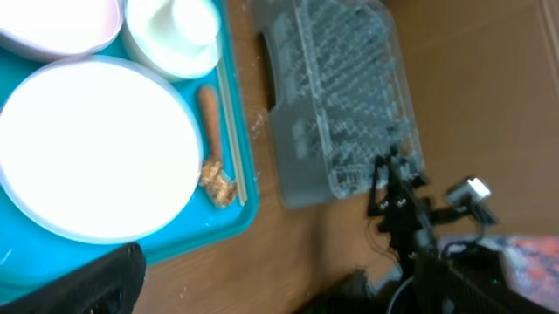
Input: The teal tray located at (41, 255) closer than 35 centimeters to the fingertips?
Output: Yes.
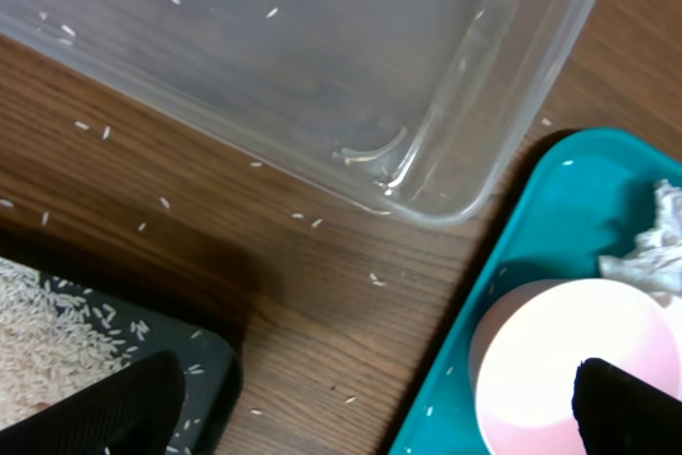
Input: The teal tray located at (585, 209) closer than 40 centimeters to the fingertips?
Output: Yes.
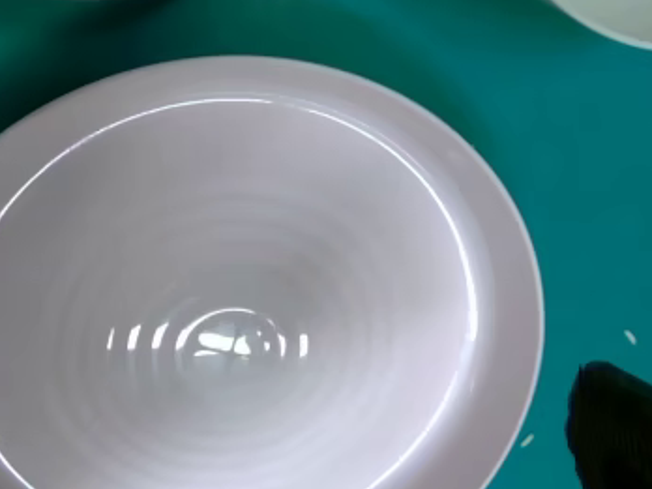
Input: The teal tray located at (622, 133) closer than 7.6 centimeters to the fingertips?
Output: No.
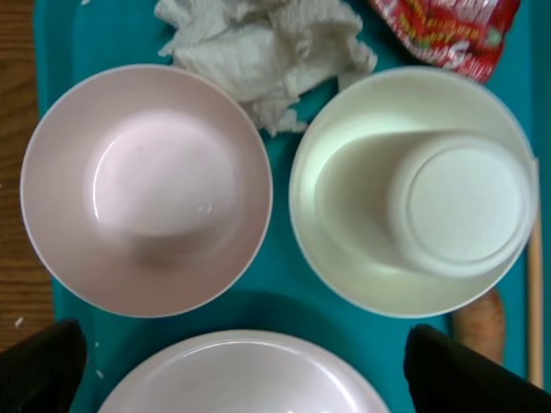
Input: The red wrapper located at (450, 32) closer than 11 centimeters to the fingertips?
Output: No.
